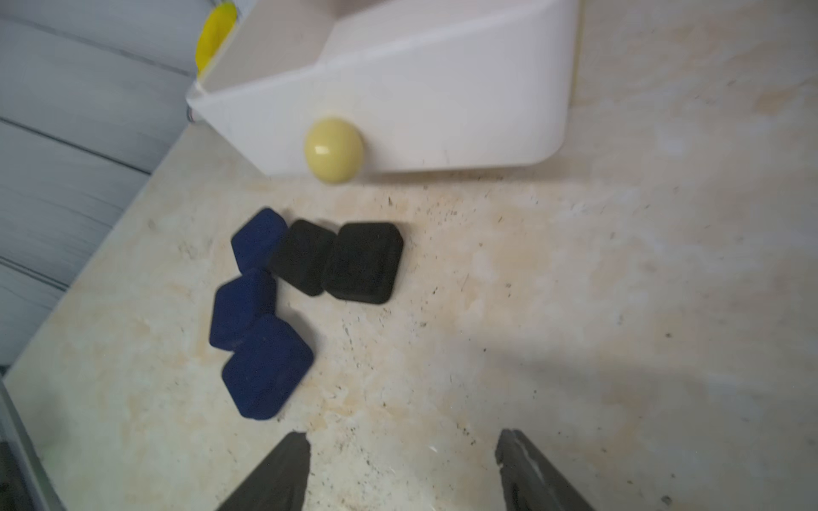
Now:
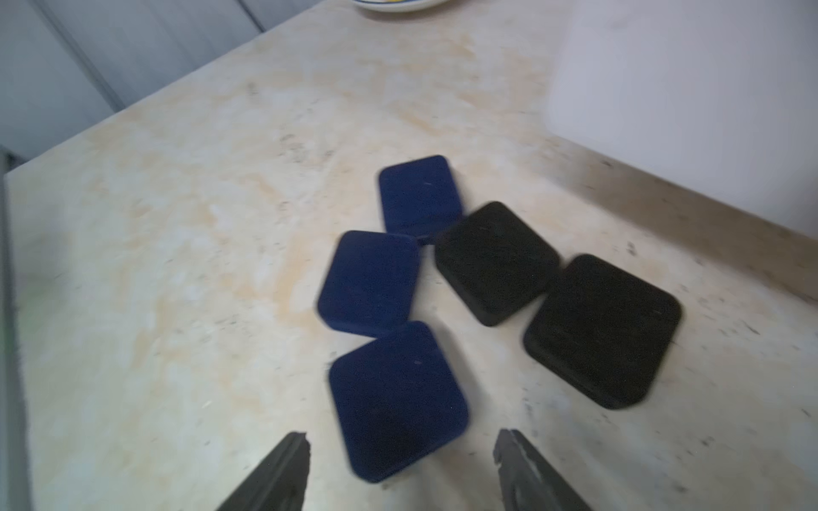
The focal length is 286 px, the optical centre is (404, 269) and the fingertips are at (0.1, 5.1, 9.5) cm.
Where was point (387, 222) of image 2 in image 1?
[239, 267]
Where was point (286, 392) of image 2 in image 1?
[215, 404]
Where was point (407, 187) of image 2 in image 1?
[248, 238]
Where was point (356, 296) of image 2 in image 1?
[229, 322]
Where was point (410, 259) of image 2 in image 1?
[255, 282]
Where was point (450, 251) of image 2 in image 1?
[276, 264]
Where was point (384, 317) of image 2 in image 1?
[246, 324]
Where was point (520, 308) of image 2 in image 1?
[324, 275]
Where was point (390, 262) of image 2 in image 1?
[244, 290]
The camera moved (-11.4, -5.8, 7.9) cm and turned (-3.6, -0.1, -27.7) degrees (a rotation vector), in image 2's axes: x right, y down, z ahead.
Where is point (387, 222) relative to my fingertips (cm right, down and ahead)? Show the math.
Same point in image 1: (239, 267)
Lens distortion: small
Without the rotation = (239, 267) rotated by (3.6, 0.1, 27.7) degrees = (262, 172)
Parallax in x = 262 − 387 = -125 px
Pixels from centre = 262 − 404 = -142 px
Depth = (focal length × move right − pixels from centre × move ahead) ÷ parallax = (286 × (-11.4) − (-142) × 7.9) ÷ (-125) = (-3260.4 − (-1121.8)) ÷ (-125) = -2138.6 ÷ (-125) = 17.1 cm
Right of the camera = (x − centre x) × depth ÷ focal length = (387 − 404) × 17.1 ÷ 286 = -1.0 cm
Down from the camera = (y − centre y) × depth ÷ focal length = (222 − 269) × 17.1 ÷ 286 = -2.8 cm
From the fingertips = (right, down, depth) − fingertips = (-1.0, -2.8, 17.1) − (0.1, 5.1, 9.5) = (-1.1, -7.9, 7.6) cm
Is that point where the fingertips would close? no
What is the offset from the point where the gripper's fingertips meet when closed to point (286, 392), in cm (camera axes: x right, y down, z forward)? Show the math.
Same point in image 1: (215, 404)
Lens distortion: small
Without the rotation = (215, 404) rotated by (3.6, 0.1, 27.7) degrees = (183, 283)
Parallax in y = 283 − 392 = -109 px
Pixels from centre = 283 − 269 = 14 px
Depth = (focal length × move down − pixels from centre × move ahead) ÷ parallax = (286 × (-5.8) − 14 × 7.9) ÷ (-109) = (-1658.8 − 110.6) ÷ (-109) = -1769.4 ÷ (-109) = 16.2 cm
Right of the camera ≈ -6.7 cm
Down from the camera ≈ 6.5 cm
From the fingertips = (right, down, depth) − fingertips = (-6.7, 6.5, 16.2) − (0.1, 5.1, 9.5) = (-6.8, 1.4, 6.7) cm
Is that point where the fingertips would close? no
